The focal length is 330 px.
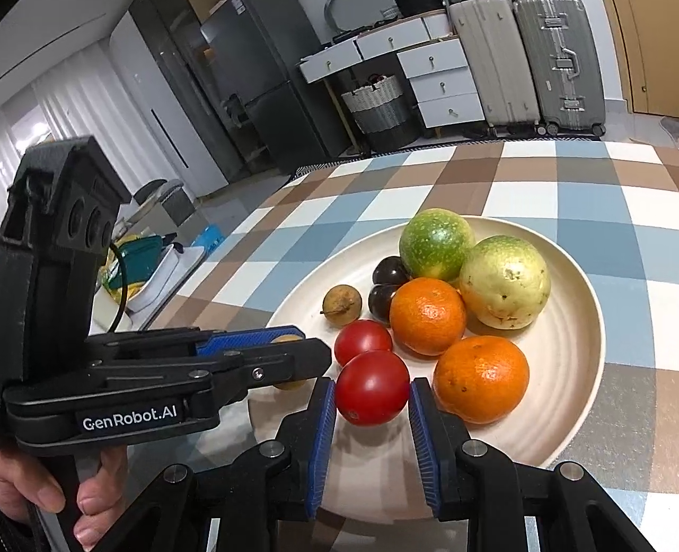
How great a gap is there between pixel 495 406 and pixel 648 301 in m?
0.124

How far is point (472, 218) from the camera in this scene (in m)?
0.206

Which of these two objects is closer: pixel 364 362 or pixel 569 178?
pixel 364 362

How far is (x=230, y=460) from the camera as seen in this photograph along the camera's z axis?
0.583 ft

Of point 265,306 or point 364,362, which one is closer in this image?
point 364,362

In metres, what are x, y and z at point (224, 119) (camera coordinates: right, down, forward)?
(-1.061, -1.431, 2.580)

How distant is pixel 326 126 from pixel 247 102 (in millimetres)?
668

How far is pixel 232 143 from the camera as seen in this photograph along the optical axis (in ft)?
9.150

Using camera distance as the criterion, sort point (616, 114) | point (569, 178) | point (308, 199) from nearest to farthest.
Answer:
1. point (569, 178)
2. point (308, 199)
3. point (616, 114)

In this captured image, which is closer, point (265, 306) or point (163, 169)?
point (265, 306)

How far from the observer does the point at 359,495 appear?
0.117 meters

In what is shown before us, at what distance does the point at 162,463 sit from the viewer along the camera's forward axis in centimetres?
19.9

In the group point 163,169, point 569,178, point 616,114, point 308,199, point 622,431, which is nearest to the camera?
point 622,431

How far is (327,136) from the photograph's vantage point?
2.185 m

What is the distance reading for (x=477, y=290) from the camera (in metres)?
0.141

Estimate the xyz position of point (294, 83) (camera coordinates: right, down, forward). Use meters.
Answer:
(-0.329, -1.299, 1.906)

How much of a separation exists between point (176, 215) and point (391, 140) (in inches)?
53.21

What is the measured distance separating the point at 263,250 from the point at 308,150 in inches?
82.55

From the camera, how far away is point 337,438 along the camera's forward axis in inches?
5.97

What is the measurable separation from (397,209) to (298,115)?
2.079m

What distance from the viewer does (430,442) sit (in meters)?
0.077

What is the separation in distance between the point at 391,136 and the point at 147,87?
108.45 inches

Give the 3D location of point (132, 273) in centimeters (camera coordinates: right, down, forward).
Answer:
(-57.0, -2.1, 76.5)
